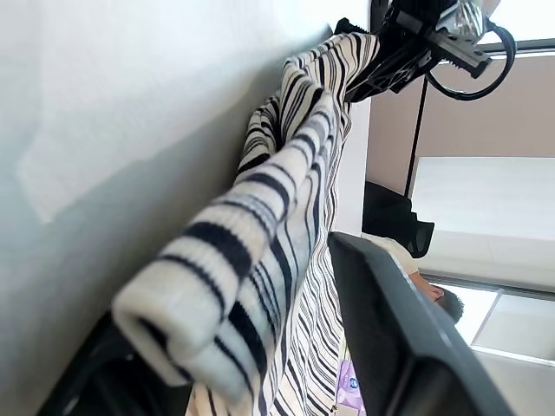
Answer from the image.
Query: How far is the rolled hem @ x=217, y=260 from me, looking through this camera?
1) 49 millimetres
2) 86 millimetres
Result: 1)
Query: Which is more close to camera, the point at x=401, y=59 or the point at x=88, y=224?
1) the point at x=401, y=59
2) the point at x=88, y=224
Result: 2)
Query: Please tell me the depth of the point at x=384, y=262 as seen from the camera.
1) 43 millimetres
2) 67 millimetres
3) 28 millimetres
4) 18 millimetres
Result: 2)
